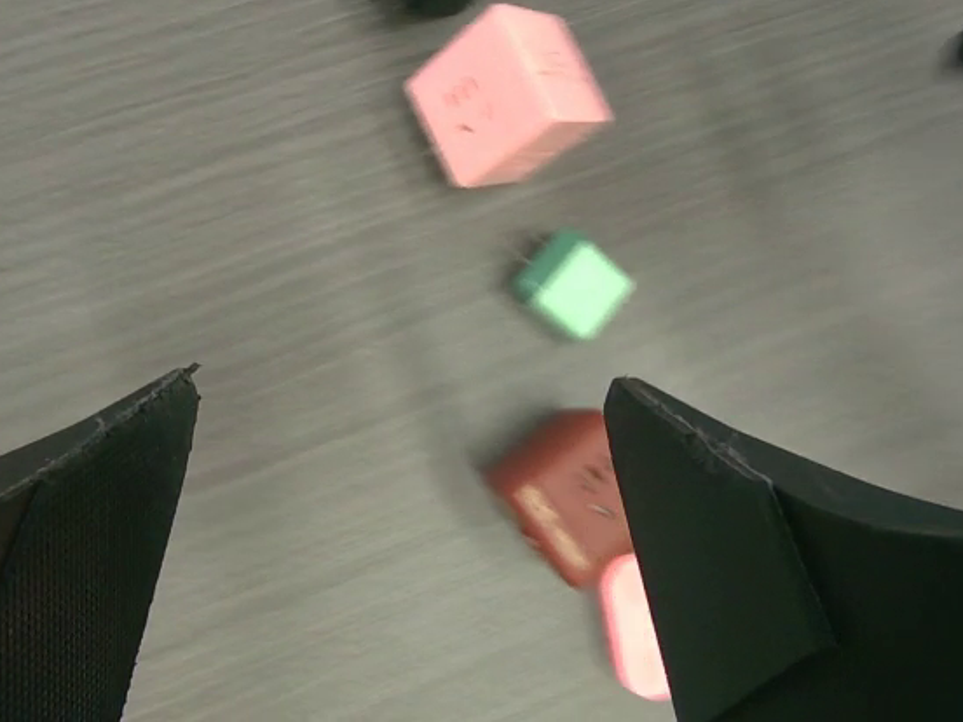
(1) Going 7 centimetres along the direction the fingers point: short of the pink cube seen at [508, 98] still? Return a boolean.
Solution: True
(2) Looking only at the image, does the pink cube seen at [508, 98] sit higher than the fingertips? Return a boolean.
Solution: True.
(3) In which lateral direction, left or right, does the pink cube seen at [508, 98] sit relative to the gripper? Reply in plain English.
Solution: In this image, the pink cube seen at [508, 98] sits on the gripper's right.
